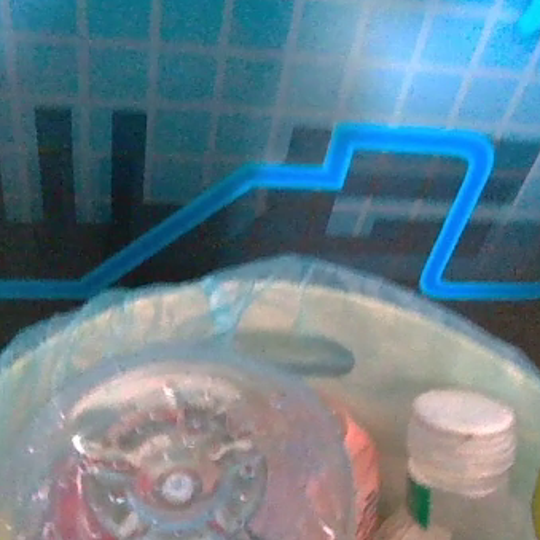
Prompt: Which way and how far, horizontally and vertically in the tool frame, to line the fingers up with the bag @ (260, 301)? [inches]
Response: Right: 0.1 inches and down: 2.6 inches.

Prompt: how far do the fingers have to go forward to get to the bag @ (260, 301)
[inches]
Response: Approximately 6.4 inches.

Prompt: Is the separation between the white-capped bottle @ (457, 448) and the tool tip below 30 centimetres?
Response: Yes

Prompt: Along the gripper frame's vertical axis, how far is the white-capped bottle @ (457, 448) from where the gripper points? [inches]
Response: Down: 3.8 inches.

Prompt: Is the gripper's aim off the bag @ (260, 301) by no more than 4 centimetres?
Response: No

